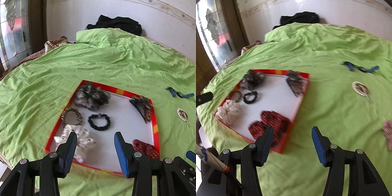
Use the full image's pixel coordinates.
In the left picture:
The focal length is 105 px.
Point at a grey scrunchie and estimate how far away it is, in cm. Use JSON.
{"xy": [91, 97], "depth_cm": 28.9}
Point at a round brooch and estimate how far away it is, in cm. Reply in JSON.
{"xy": [182, 114], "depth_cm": 35.6}
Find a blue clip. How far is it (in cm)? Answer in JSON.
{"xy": [179, 94], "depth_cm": 45.7}
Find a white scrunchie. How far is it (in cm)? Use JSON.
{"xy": [83, 140], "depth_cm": 21.7}
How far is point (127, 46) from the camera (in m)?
0.54
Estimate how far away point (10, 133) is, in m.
0.21
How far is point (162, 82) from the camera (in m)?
0.49
